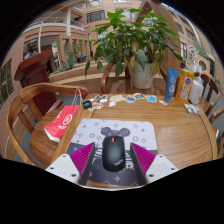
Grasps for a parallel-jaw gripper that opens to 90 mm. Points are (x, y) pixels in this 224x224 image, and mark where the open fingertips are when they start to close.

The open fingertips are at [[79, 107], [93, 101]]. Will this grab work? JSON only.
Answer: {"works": true}

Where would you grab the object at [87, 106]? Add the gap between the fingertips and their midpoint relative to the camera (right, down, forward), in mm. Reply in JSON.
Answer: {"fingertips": [[81, 107], [94, 103]], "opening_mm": 62, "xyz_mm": [-109, -27, 380]}

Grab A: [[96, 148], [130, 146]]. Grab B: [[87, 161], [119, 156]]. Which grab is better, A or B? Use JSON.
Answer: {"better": "A", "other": "finger_hits_object"}

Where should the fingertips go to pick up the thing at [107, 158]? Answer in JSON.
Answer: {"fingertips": [[98, 154], [129, 152]]}

